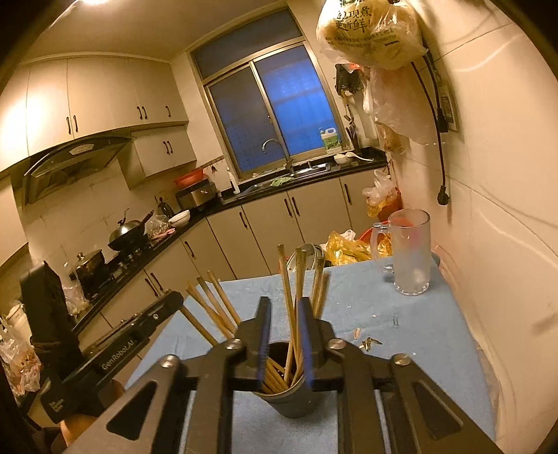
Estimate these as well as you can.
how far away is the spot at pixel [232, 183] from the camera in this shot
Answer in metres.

1.78

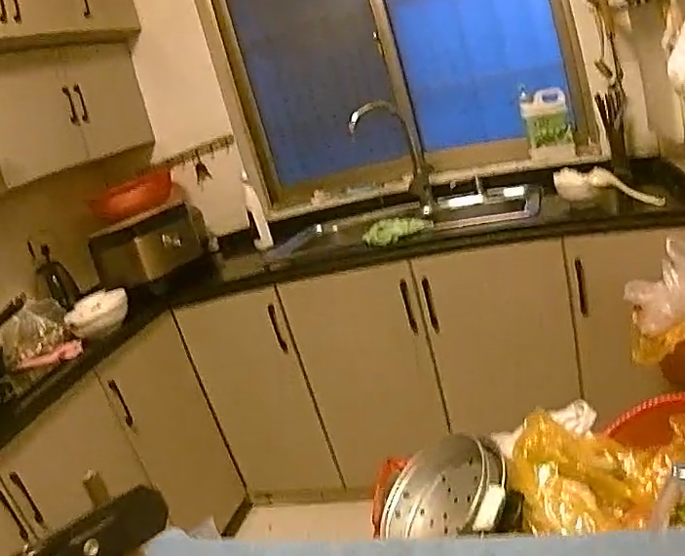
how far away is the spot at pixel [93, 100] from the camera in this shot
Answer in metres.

1.86

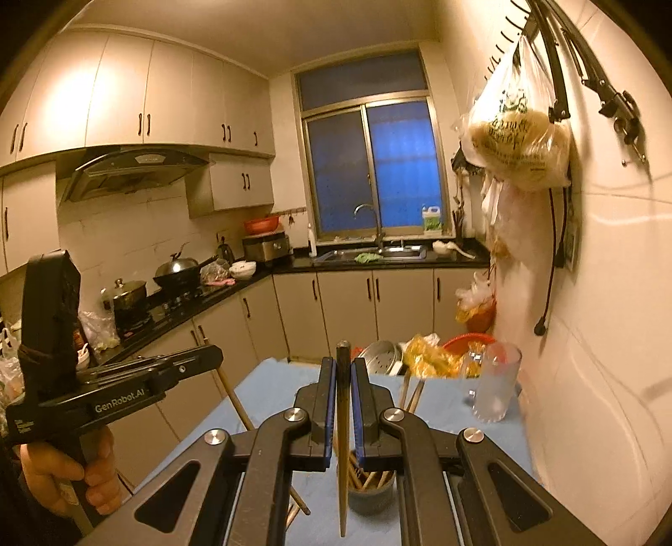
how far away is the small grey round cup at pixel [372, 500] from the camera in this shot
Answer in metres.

0.27

